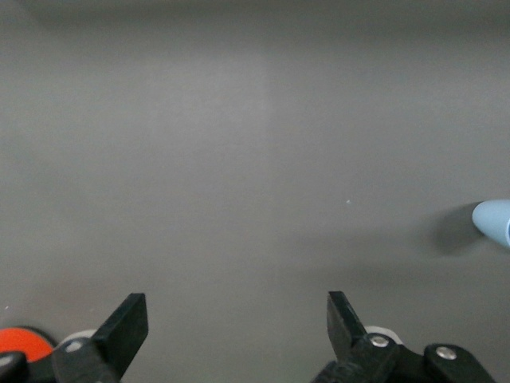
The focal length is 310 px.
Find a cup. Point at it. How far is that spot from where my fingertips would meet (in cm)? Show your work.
Where the fingertips would meet: pixel (238, 311), depth ≈ 16.4 cm
Cup: pixel (496, 223), depth ≈ 47.1 cm
Ahead = object depth − fingertip depth = 47.1 − 16.4 = 30.7 cm
Right of the fingertips ≈ 37.7 cm
Down from the fingertips ≈ -1.9 cm
Distance = √(ahead² + right² + down²) = √(30.7² + 37.7² + (-1.9)²) = 48.7 cm
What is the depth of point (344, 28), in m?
0.518
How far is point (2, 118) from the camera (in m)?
0.589
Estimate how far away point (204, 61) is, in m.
0.545
